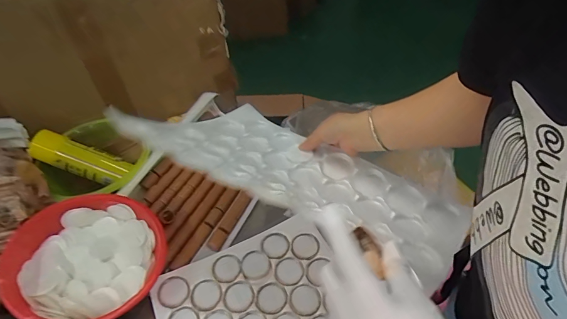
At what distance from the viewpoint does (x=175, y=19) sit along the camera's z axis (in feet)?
2.489

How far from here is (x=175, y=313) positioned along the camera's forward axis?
22.53 inches

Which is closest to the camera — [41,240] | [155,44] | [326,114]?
[41,240]

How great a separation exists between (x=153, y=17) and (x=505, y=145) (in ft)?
2.344

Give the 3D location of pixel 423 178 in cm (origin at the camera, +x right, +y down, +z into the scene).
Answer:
(37.5, 5.1, 96.0)

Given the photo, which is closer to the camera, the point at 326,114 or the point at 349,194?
the point at 349,194

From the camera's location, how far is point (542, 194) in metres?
0.195

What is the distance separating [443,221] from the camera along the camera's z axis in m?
0.492

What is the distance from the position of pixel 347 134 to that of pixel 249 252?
279 millimetres

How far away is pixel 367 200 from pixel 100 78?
2.221 ft

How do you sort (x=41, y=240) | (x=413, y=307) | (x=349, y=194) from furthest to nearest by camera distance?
(x=41, y=240)
(x=349, y=194)
(x=413, y=307)

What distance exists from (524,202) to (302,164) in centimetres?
40.1

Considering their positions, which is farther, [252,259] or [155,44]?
[155,44]

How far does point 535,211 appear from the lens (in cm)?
19.9

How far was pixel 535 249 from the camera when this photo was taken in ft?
0.657

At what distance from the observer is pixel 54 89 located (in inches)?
32.43

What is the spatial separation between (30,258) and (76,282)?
0.103 m

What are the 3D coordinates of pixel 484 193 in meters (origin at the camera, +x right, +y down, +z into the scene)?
(0.138, 0.023, 0.245)

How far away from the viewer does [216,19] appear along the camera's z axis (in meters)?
0.805

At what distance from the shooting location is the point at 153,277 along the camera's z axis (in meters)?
0.574

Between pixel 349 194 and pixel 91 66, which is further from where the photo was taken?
pixel 91 66

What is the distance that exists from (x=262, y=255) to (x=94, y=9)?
0.551m

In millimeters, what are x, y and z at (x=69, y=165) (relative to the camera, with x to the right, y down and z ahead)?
(-432, 12, 721)
